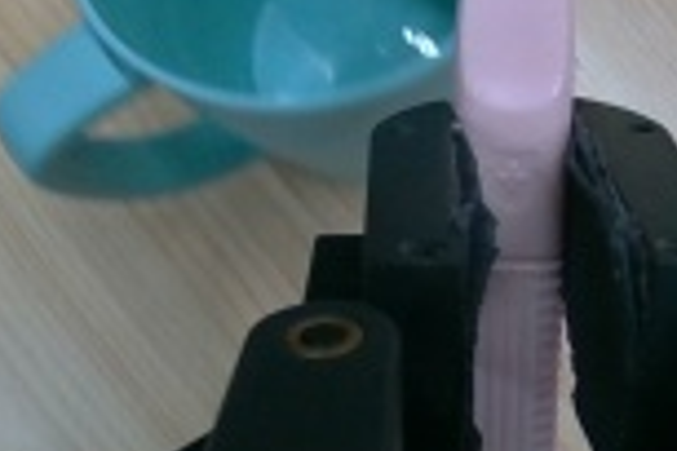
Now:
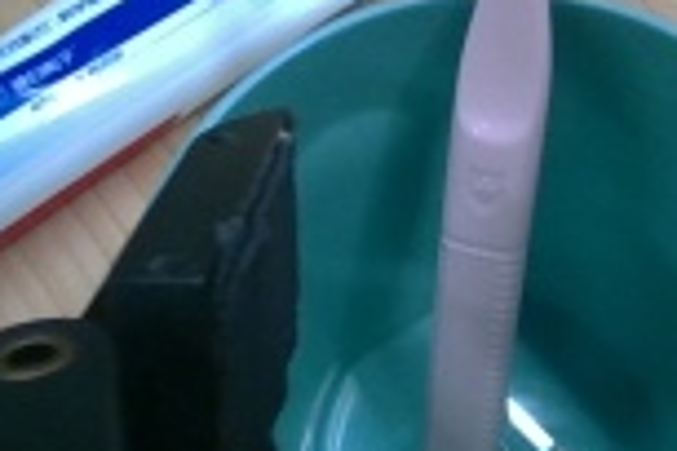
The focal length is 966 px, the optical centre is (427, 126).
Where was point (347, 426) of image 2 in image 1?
[277, 41]
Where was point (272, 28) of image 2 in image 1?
out of view
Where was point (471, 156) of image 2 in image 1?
moved
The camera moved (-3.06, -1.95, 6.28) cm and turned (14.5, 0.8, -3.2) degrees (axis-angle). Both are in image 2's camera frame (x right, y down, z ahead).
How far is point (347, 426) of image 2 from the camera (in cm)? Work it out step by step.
In image 1: (277, 41)
Lens distortion: small
With the camera's turn undone = (277, 41) rotated by (-14.5, -0.8, 3.2) degrees = (260, 278)
Parallax in y = 278 − 426 = -148 px
Pixels from centre = 278 − 126 = 152 px
Depth = (focal length × move down − pixels from centre × move ahead) ÷ parallax = (966 × (-1.95) − 152 × 6.28) ÷ (-148) = (-1883.7 − 954.56) ÷ (-148) = -2838.26 ÷ (-148) = 19.2 cm
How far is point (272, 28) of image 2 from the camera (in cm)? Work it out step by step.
In image 1: out of view, so can't triangulate
Estimated depth ≈ 23.3 cm
